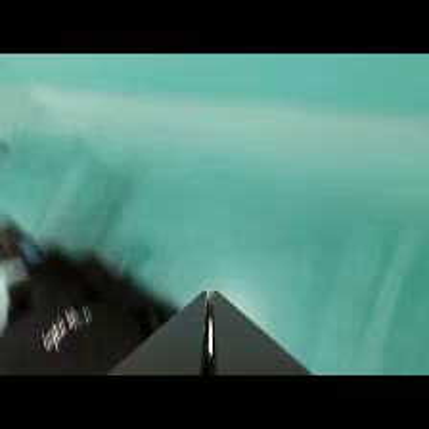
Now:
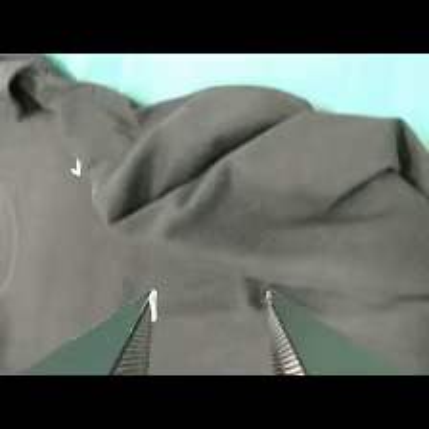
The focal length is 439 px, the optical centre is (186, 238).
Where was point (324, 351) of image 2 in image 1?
on the gripper
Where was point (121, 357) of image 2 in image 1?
on the gripper
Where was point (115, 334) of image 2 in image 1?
on the gripper
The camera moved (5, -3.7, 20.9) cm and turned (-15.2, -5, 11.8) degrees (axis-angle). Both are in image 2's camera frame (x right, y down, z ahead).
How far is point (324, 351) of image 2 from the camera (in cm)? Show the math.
Same point in image 1: it moves with the camera, so can't triangulate
Depth by eye ≈ 11.8 cm
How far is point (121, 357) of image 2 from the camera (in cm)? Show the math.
Same point in image 1: it moves with the camera, so can't triangulate
Depth by eye ≈ 12.3 cm
